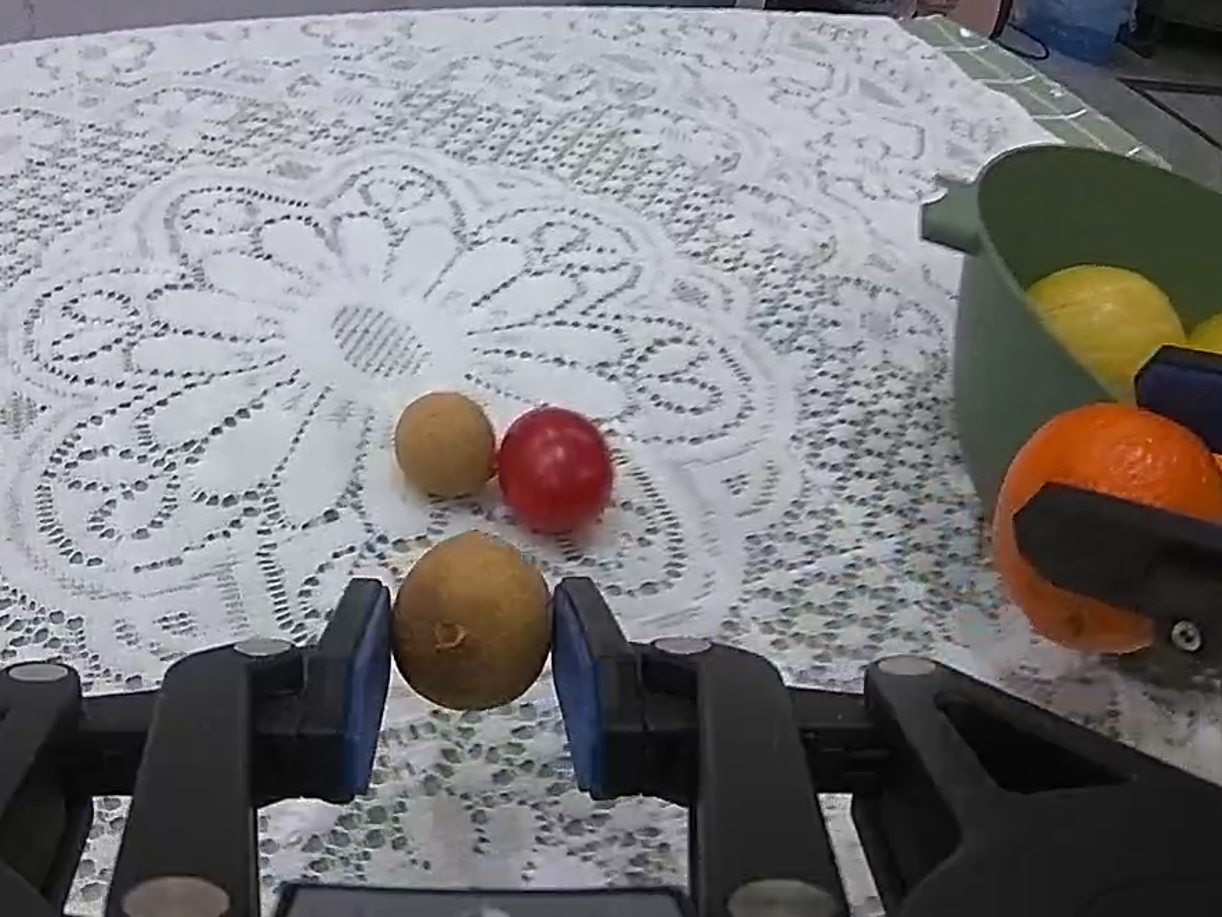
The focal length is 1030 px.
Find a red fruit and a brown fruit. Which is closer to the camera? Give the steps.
Red fruit: pixel (557, 475), depth ≈ 25.2 cm
Brown fruit: pixel (473, 631), depth ≈ 14.3 cm
Compare the depths: 14.3 < 25.2
Answer: brown fruit
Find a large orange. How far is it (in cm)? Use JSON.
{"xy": [1117, 450], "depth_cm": 14.8}
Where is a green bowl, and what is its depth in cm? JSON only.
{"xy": [1041, 212], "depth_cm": 30.5}
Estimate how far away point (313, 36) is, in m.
0.513
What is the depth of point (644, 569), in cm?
25.8
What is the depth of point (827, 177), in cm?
44.7
